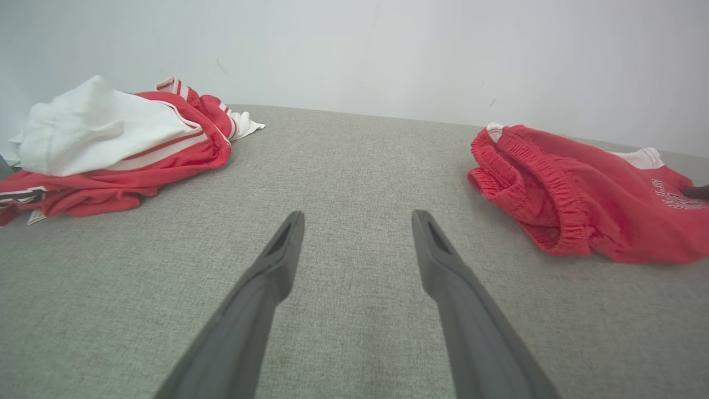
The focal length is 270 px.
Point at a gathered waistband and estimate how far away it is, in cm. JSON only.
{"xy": [531, 183], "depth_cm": 21.3}
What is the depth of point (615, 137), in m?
0.591
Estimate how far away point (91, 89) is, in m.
0.228
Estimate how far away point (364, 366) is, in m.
0.156
